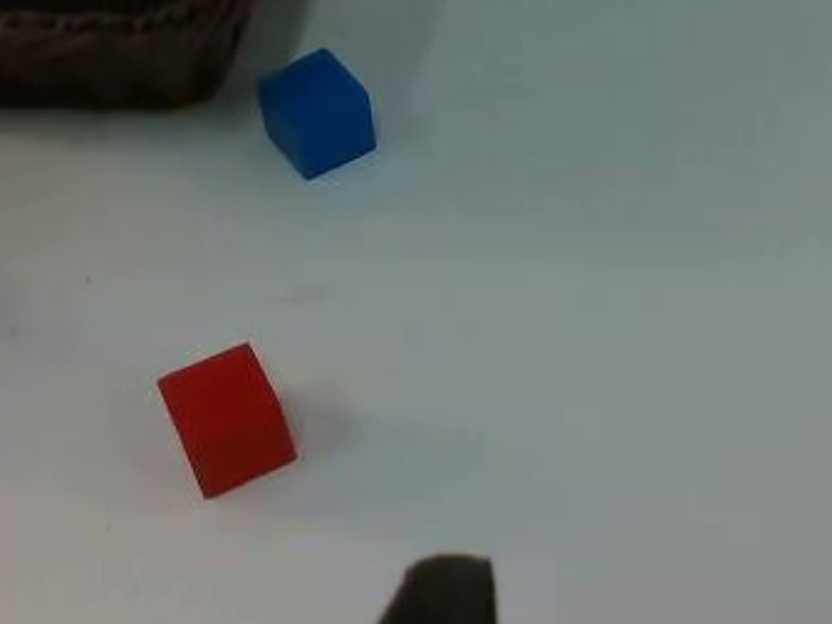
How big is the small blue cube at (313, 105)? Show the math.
Real size ≈ 3.9 cm
Endpoints: (293, 64), (342, 164)
Apparent size = √((342 − 293)² + (164 − 64)²) = 111 px
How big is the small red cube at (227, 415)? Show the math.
Real size ≈ 3.8 cm
Endpoints: (204, 359), (252, 476)
Apparent size = √((252 − 204)² + (476 − 359)²) = 126 px
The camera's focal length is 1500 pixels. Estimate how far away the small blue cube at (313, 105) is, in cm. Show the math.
Depth = focal length × real size / apparent size = 1500 × 3.9 / 111 = 52.7 cm
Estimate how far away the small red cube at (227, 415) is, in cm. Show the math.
Depth = focal length × real size / apparent size = 1500 × 3.8 / 126 = 45.2 cm
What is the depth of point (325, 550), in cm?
43.9
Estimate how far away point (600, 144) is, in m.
0.542
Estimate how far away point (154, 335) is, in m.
0.492
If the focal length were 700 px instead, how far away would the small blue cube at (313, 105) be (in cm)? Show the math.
Depth = focal length × real size / apparent size = 700 × 3.9 / 111 = 24.6 cm
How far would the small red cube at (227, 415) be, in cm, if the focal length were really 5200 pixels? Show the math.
Depth = focal length × real size / apparent size = 5200 × 3.8 / 126 = 156.8 cm
